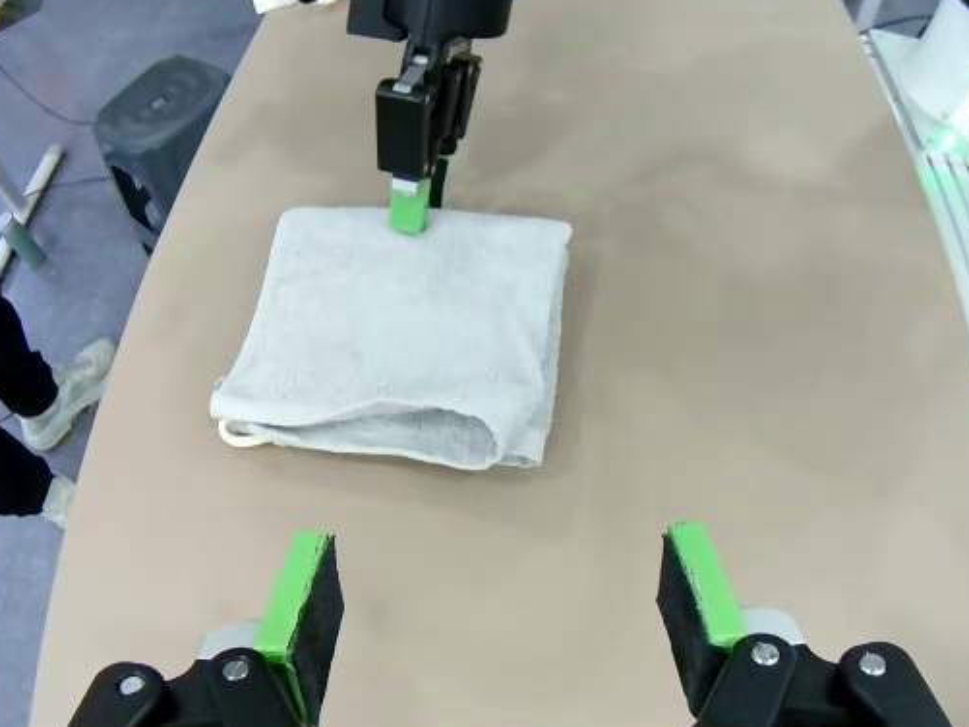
Distance of the cream-white towel at 403,331 from the lens, in centimeters? A rough figure will do. Return JSON.
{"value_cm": 43}
How wide does the cream-white towel at 403,331 measure, in centimeters? A rough figure will do. Return JSON.
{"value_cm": 19}
